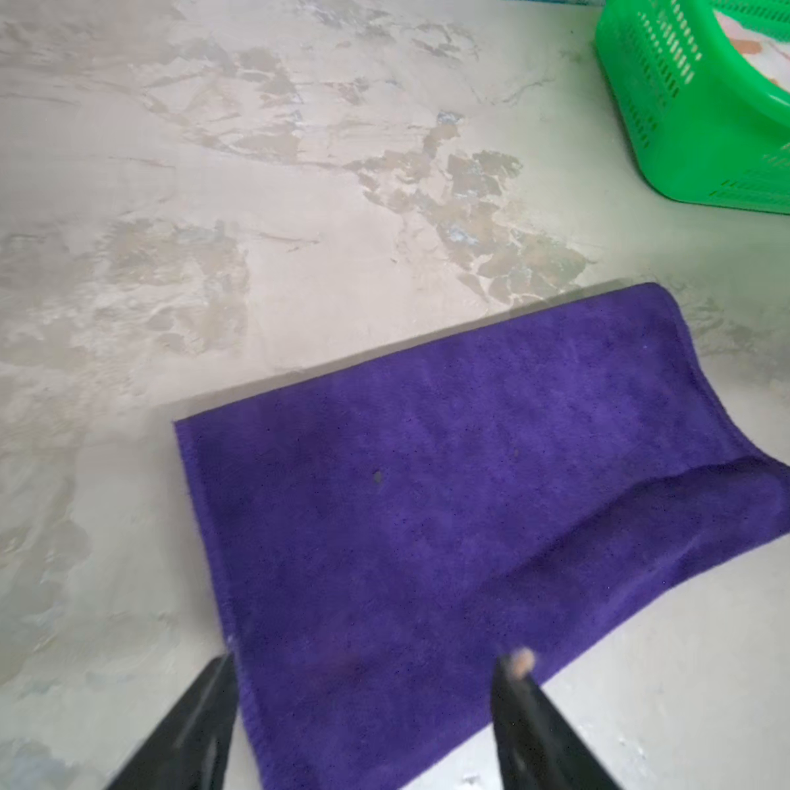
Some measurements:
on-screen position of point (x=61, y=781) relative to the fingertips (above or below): below
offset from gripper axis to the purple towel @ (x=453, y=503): 4.5cm to the right / 5.9cm down
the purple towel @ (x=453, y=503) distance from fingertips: 13.0cm
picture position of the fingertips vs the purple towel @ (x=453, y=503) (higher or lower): lower
